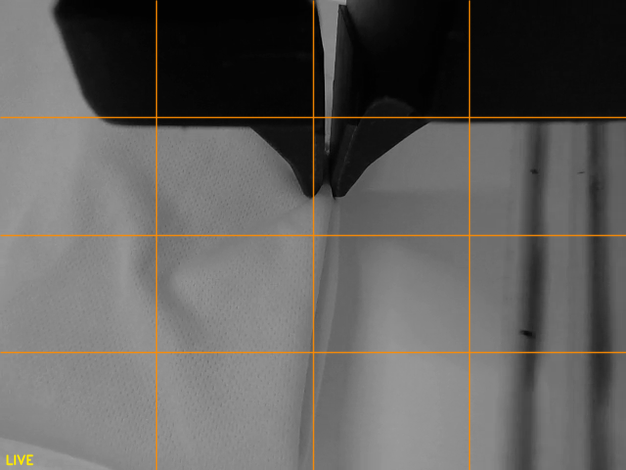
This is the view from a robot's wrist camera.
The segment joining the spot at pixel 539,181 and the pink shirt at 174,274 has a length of 15.0 centimetres.
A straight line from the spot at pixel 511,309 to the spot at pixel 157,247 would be 13.8 centimetres long.
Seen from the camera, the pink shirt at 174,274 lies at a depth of 15.4 centimetres.
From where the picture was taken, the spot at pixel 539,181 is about 15.0 centimetres away.
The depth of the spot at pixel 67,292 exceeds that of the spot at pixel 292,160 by 5.5 centimetres.
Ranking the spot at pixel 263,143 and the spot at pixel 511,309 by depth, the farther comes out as the spot at pixel 263,143.
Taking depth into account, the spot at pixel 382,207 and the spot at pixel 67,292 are 13.6 centimetres apart.
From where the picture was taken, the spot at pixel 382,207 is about 15.0 centimetres away.
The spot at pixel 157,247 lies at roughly 15.8 centimetres from the camera.
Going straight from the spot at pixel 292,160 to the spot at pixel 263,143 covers 6.5 centimetres.
